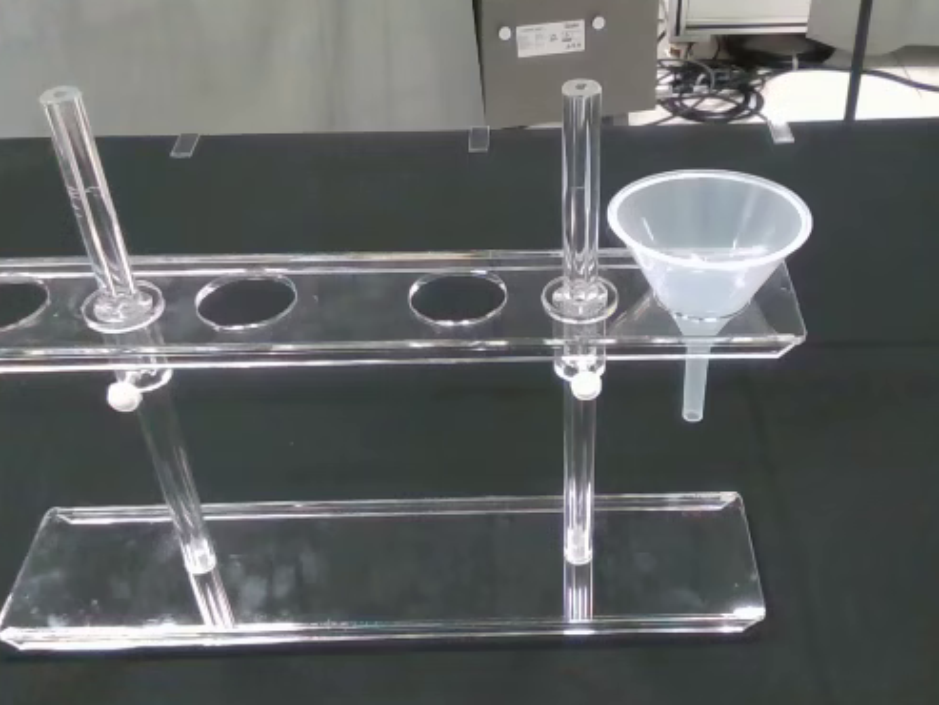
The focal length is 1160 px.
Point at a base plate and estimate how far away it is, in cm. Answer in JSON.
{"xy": [418, 566], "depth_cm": 65.0}
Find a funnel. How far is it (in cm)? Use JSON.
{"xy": [709, 237], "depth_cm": 54.8}
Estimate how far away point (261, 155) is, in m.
1.018
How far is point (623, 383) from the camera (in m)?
0.779
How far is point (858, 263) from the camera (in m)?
0.891
